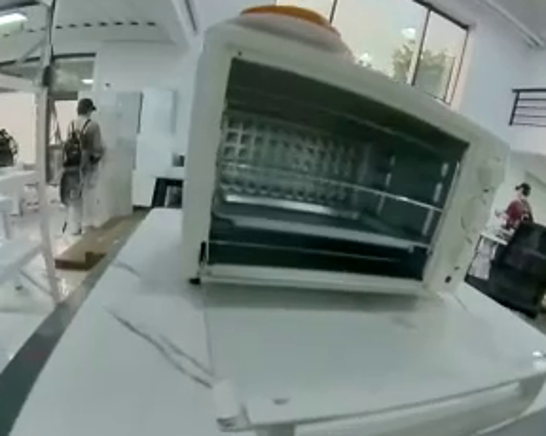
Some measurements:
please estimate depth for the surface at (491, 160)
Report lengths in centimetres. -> In this image, the depth of the surface at (491, 160) is roughly 35.2 cm.
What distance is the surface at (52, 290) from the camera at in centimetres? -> The surface at (52, 290) sits 139.8 cm from the camera.
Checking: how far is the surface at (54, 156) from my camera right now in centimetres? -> The surface at (54, 156) lies at roughly 423.4 cm from the camera.
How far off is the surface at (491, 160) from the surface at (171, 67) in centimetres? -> Taking depth into account, the surface at (171, 67) and the surface at (491, 160) are 461.2 cm apart.
